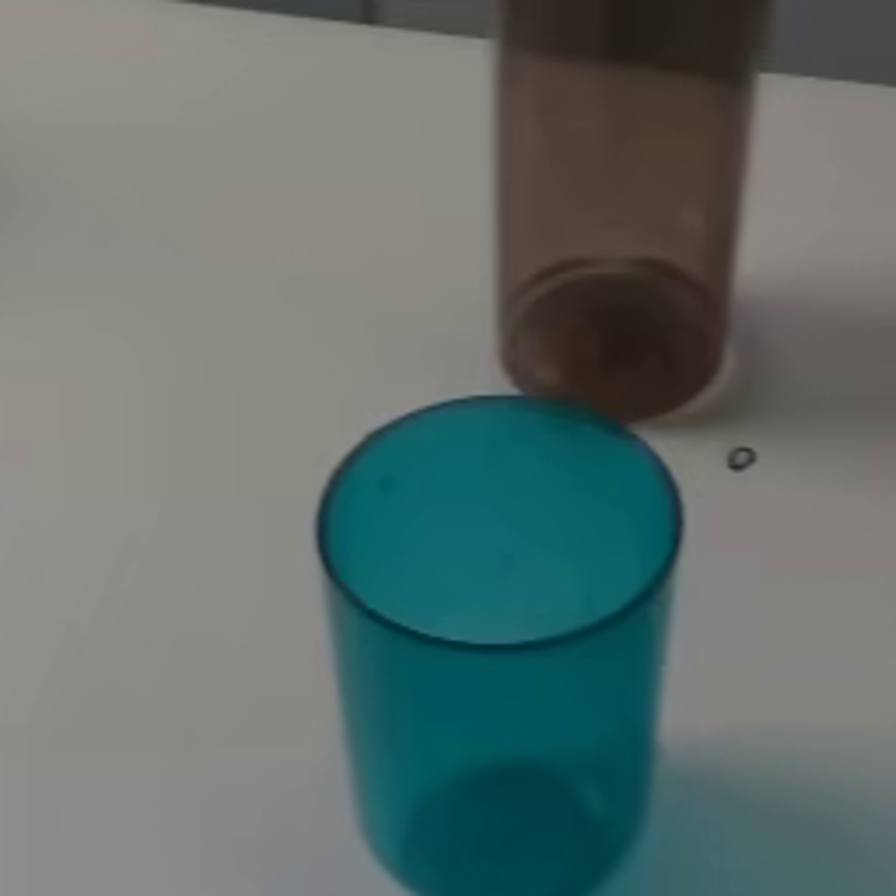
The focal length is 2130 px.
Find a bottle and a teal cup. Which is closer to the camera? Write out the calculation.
Bottle: at (631, 120), depth ≈ 51.1 cm
Teal cup: at (495, 663), depth ≈ 38.3 cm
Compare the depths: 38.3 < 51.1
Closer to the camera: teal cup
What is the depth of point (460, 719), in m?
0.40
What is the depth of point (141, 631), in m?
0.51
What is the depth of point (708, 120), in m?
0.52
